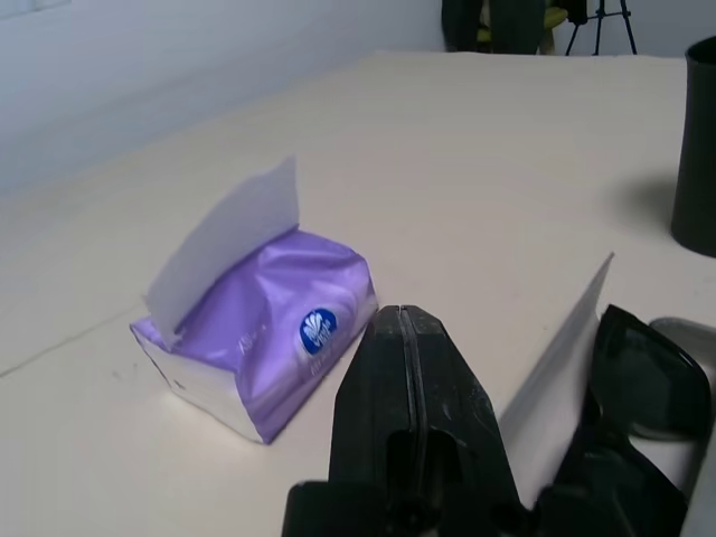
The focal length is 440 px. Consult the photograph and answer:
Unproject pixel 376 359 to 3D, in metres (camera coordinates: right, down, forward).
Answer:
(0.004, 0.018, 0.087)

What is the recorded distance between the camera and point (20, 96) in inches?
42.04

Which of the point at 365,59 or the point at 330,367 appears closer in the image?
the point at 330,367

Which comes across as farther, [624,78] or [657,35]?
[657,35]

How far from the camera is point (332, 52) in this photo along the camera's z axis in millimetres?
1450

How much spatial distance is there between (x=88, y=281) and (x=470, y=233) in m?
0.372

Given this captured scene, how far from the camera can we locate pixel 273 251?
0.851 feet

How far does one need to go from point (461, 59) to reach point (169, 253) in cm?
66.1

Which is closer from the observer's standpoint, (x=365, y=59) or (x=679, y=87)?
(x=679, y=87)

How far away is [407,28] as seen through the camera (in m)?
1.560

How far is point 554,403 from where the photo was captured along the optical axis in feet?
0.699

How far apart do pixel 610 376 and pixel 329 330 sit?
13.9 centimetres

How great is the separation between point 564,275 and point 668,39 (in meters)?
2.199

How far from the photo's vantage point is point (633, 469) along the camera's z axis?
164mm

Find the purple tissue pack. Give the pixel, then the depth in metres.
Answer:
(270, 337), 0.229 metres

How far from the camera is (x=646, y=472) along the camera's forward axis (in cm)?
16.1

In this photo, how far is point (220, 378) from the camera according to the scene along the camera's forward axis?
0.212 m

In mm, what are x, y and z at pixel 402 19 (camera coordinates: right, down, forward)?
(154, -868, 1536)
